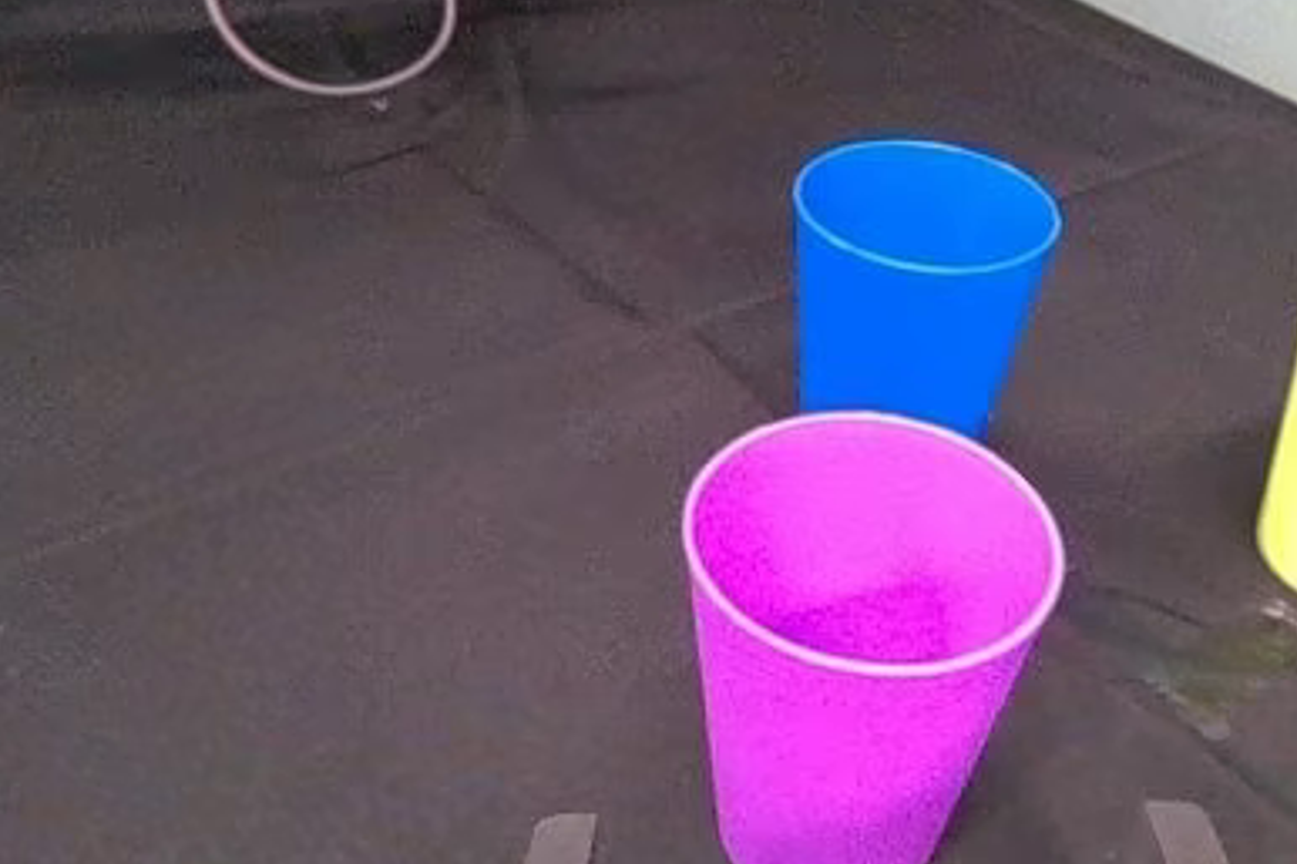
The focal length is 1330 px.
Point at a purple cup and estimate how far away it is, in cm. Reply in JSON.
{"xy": [875, 559], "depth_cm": 26.5}
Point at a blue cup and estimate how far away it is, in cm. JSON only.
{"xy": [942, 327], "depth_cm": 30.1}
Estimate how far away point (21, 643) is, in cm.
29.2
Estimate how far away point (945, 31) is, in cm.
62.1
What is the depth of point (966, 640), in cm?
26.1
